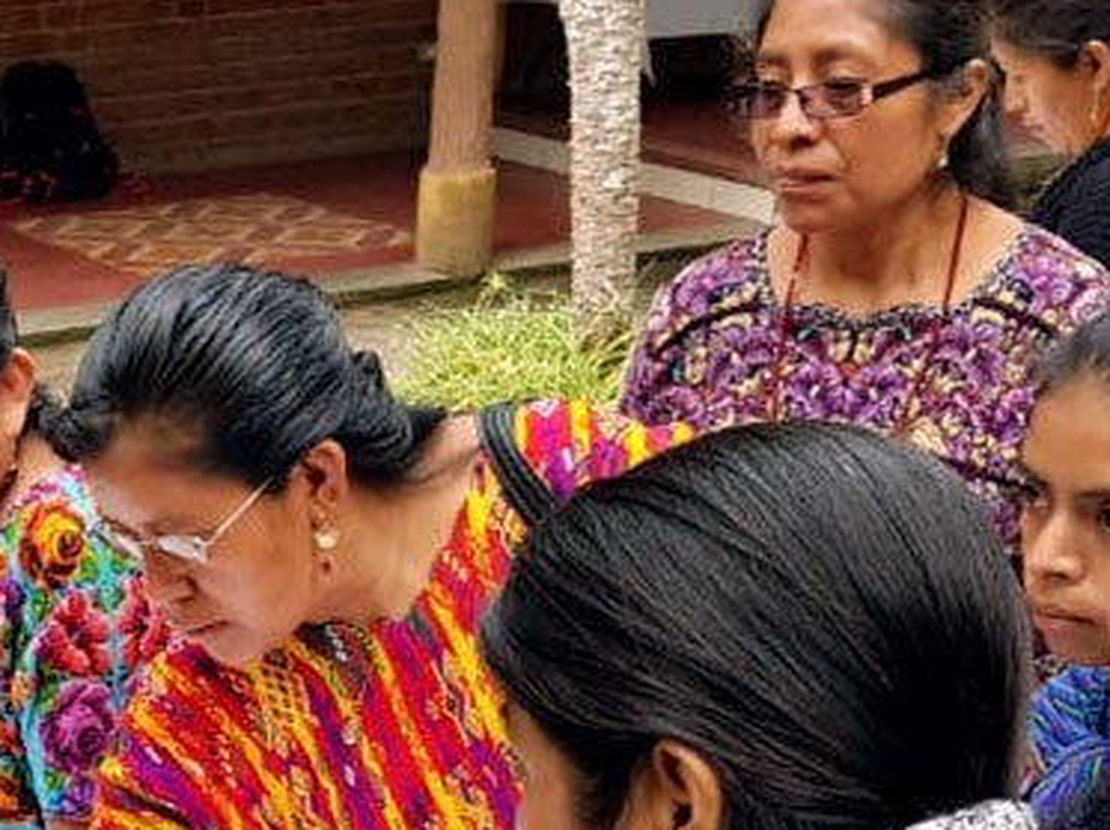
Guess how far the beaded necklace is from the lens. Round it.
Approximately 2.8 m.
Determine the physical width of the beaded necklace. Round it.
0.2 m or so.
